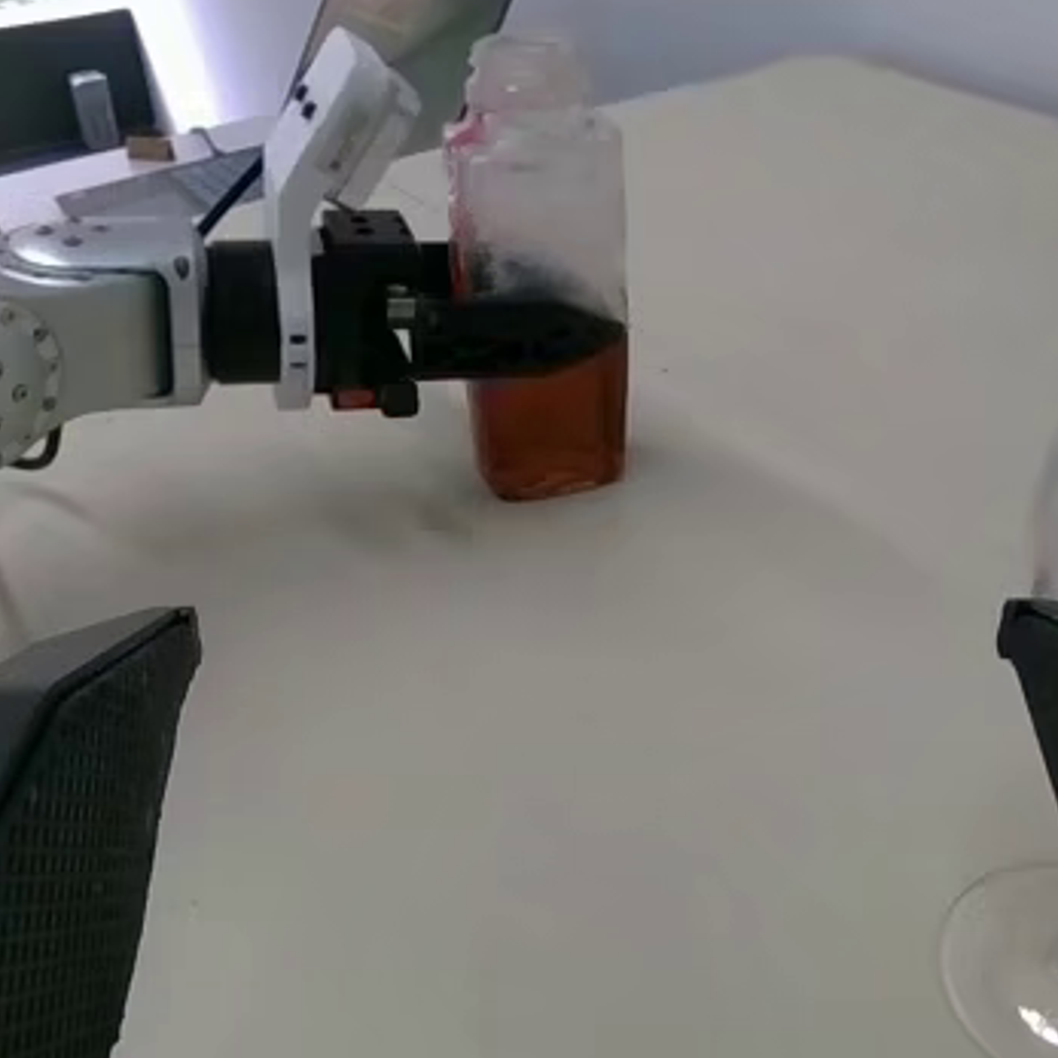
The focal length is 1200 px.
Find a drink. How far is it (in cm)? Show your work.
Position in the image: (553, 437)
Opposite edges: (524, 41), (561, 494)
Size in the image = sqrt((561 - 524)^2 + (494 - 41)^2) = 455 px
Physical size ≈ 15.7 cm
Depth = focal length * physical size / size in the image = 1200 * 15.7 / 455 = 41.4 cm
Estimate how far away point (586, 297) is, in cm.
39.4
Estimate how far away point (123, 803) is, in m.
0.084
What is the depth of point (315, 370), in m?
0.393
